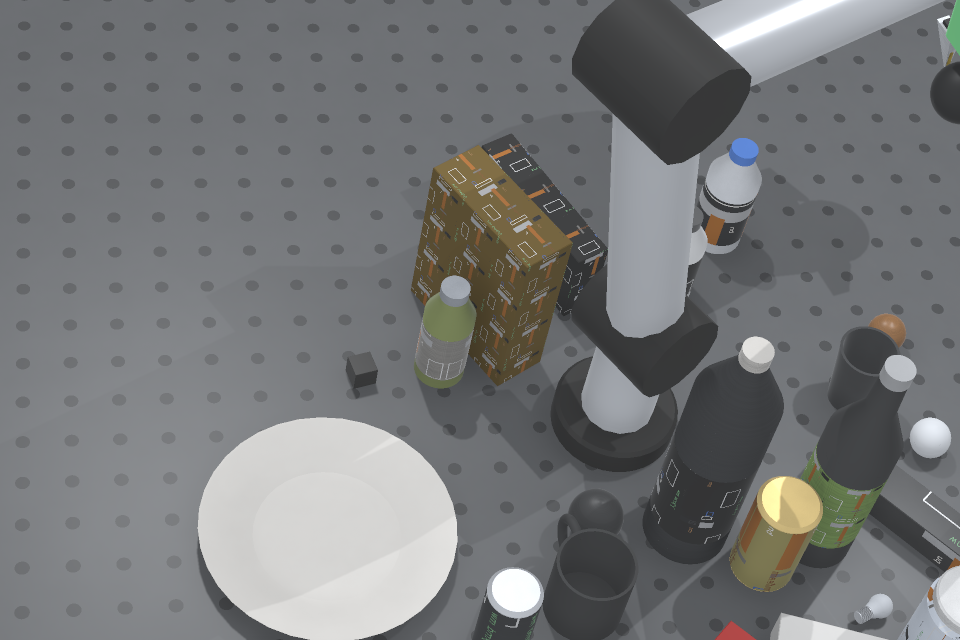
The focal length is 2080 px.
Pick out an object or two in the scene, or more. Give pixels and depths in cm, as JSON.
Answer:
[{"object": "ball", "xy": [930, 437], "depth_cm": 219.5}, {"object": "cube", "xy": [361, 370], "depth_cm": 216.1}]

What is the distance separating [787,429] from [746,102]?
0.474 m

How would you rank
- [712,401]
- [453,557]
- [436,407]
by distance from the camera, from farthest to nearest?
[436,407]
[453,557]
[712,401]

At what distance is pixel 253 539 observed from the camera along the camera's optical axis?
6.717 feet

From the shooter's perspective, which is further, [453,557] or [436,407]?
[436,407]

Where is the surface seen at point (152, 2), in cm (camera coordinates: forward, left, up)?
(247.0, 38.9, 37.7)

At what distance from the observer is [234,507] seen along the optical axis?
2.058m

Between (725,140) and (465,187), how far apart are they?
489 millimetres

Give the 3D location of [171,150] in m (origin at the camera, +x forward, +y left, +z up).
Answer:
(2.337, 0.347, 0.191)

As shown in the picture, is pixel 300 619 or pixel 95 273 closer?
pixel 300 619

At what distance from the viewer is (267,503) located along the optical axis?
6.805 ft

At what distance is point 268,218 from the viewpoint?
2298 mm

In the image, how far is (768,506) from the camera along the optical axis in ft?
6.603

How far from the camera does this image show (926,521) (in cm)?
212.9

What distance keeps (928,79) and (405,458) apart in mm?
898

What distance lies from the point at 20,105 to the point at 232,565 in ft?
2.119

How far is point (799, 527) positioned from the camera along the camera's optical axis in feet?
6.571

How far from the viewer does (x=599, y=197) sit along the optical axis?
2.383 metres
